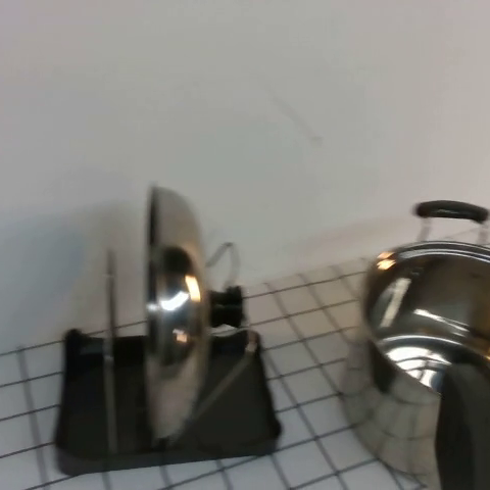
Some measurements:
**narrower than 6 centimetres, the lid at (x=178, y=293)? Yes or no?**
yes

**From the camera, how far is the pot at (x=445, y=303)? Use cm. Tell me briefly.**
Along the camera's viewing axis, the pot at (x=445, y=303) is 66.5 centimetres out.

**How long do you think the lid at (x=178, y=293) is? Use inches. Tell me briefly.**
In the real world, the longest dimension of the lid at (x=178, y=293) is about 7.2 inches.

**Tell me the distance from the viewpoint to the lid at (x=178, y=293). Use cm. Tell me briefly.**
Along the camera's viewing axis, the lid at (x=178, y=293) is 39.9 centimetres out.

